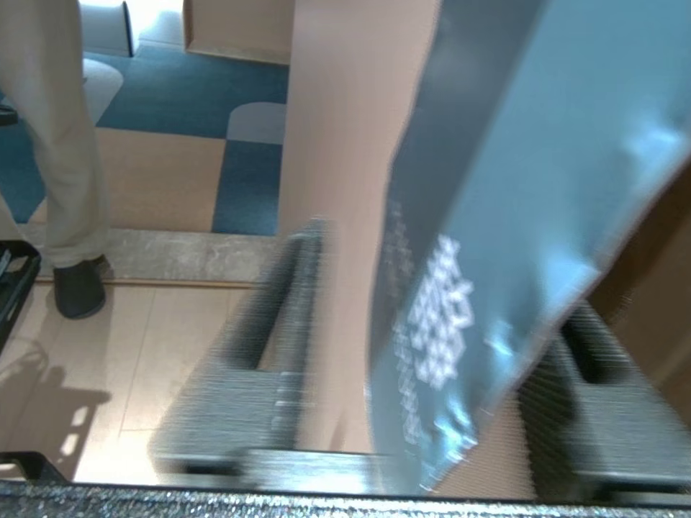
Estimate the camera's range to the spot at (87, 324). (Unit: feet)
4.0 ft
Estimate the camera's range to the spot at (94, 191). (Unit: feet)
3.9 ft
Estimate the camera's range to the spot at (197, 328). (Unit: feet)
4.0 ft
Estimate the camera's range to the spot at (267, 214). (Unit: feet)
5.3 ft
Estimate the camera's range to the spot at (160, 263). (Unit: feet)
4.7 ft
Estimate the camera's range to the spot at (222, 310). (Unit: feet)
4.2 ft
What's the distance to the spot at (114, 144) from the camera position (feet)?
6.5 ft
